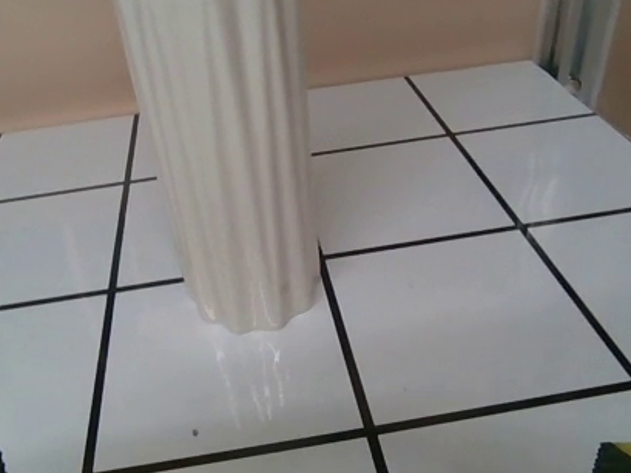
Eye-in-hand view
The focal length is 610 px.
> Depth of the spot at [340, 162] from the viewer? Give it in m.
0.369m
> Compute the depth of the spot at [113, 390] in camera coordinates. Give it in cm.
23.5cm
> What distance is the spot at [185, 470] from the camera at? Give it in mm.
205mm
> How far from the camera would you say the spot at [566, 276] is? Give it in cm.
27.5cm
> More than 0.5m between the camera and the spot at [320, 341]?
no
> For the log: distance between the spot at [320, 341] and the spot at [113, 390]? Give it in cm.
8.5cm
